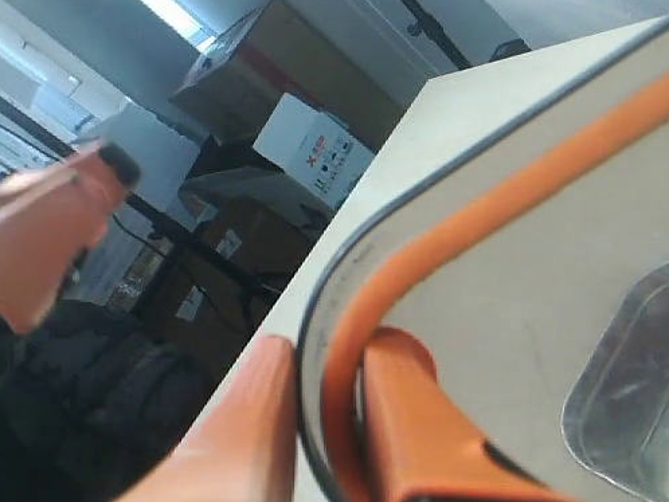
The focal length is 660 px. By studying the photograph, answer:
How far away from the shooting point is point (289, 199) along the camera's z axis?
78.64 inches

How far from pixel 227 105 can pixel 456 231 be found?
2.229 m

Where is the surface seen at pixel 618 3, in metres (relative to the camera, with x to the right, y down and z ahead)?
(0.359, -0.314, 0.830)

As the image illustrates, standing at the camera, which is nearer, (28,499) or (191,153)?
(28,499)

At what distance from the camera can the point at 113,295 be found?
6.621 feet

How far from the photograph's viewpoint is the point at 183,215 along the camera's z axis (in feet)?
8.102

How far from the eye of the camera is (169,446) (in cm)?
108.5

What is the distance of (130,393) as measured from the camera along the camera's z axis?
3.624 feet

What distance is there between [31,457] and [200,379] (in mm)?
351

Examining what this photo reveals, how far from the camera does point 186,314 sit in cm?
200.2

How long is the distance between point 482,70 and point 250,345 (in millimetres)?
541

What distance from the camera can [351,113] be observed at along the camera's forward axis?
2.121 metres

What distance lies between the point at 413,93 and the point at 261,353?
6.867 feet

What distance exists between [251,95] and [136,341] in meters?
1.141

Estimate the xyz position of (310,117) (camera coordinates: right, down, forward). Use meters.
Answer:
(-0.067, -0.382, 1.868)

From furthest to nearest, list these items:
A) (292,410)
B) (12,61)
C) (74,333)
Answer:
(12,61)
(74,333)
(292,410)

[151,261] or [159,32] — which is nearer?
[151,261]

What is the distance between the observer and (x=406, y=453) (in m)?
0.080

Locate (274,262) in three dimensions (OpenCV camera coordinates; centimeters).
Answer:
(-19.2, 3.6, 212.8)

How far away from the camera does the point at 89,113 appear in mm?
4618

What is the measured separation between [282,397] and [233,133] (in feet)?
7.840

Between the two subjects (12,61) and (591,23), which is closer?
(591,23)

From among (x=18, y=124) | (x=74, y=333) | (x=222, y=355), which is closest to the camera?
(x=74, y=333)
